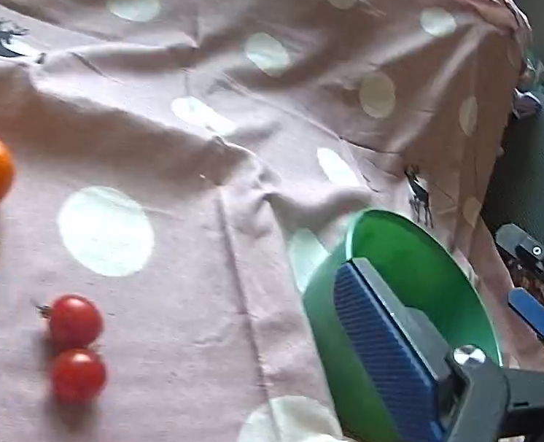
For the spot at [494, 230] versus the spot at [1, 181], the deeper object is the spot at [494, 230].
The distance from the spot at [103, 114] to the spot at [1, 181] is 4 in.
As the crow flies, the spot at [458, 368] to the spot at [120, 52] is 15 in.
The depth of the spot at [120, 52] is 15 in.
